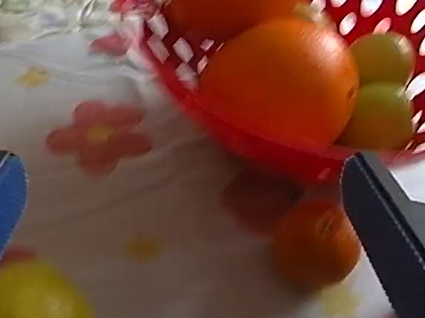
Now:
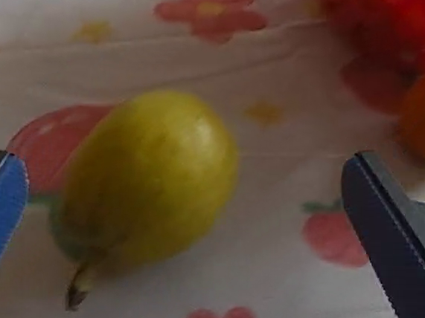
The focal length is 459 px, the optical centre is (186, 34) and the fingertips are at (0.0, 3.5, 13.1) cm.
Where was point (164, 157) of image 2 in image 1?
out of view
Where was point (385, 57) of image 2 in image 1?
[266, 175]
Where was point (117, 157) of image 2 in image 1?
out of view
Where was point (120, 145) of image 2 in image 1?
out of view
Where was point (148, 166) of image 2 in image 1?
out of view
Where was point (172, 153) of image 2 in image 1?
out of view
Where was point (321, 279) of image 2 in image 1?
out of view
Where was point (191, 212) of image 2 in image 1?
out of view
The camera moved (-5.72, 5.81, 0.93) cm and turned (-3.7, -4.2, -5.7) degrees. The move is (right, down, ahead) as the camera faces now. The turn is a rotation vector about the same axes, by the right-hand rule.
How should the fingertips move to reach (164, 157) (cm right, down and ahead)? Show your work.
In image 1: out of view, so can't triangulate
Estimated depth ≈ 13.7 cm
Right of the camera = (x − centre x) × depth ÷ focal length = (164 − 186) × 13.7 ÷ 459 = -0.7 cm
Down from the camera = (y − centre y) × depth ÷ focal length = (157 − 34) × 13.7 ÷ 459 = 3.7 cm
From the fingertips = (right, down, depth) − fingertips = (-0.7, 3.7, 13.7) − (0.0, 3.5, 13.1) = (-0.7, 0.2, 0.6) cm
Would closing now pinch that exact spot? maybe
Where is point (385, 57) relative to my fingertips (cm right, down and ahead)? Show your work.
In image 1: (266, 175)
Lens distortion: too large to triangulate
Estimated depth ≈ 25.0 cm
Right of the camera ≈ 11.6 cm
Down from the camera ≈ 1.4 cm
From the fingertips = (right, down, depth) − fingertips = (11.6, 1.4, 25.0) − (0.0, 3.5, 13.1) = (11.6, -2.1, 11.9) cm
Would closing now pinch that exact spot? no
